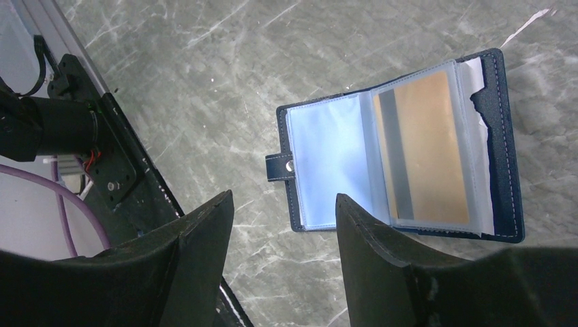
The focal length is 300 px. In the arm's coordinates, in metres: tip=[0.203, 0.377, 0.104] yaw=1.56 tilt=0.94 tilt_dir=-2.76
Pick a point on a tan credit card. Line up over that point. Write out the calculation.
Tan credit card: pixel (414, 112)
Spot straight below the gripper: (336, 185)
Error right in the image ≈ 0.054 m
Error up in the image ≈ 0.048 m
Image right, in the arm's axes = (cos(yaw), sin(yaw)) = (cos(1.56), sin(1.56)) = (0.011, 1.000)
Image up, in the arm's axes = (-sin(yaw), cos(yaw)) = (-1.000, 0.011)
Move = error right * image right + error up * image up = 0.054 * (0.011, 1.000) + 0.048 * (-1.000, 0.011) = (-0.047, 0.055) m
Target = tip + move = (0.203, 0.377) + (-0.047, 0.055) = (0.156, 0.432) m
Distance to move = sqrt((-0.047)^2 + 0.055^2) = 0.072 m
Lined up before the move (within 0.02 m)? 0.072 >= 0.02, so no
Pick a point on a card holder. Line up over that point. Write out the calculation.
Card holder: pixel (490, 99)
Spot straight below the gripper: (336, 185)
Error right in the image ≈ 0.092 m
Error up in the image ≈ 0.051 m
Image right, in the arm's axes = (cos(yaw), sin(yaw)) = (cos(1.56), sin(1.56)) = (0.011, 1.000)
Image up, in the arm's axes = (-sin(yaw), cos(yaw)) = (-1.000, 0.011)
Move = error right * image right + error up * image up = 0.092 * (0.011, 1.000) + 0.051 * (-1.000, 0.011) = (-0.050, 0.093) m
Target = tip + move = (0.203, 0.377) + (-0.050, 0.093) = (0.153, 0.470) m
Distance to move = sqrt((-0.050)^2 + 0.093^2) = 0.106 m
Lined up before the move (within 0.02 m)? 0.106 >= 0.02, so no
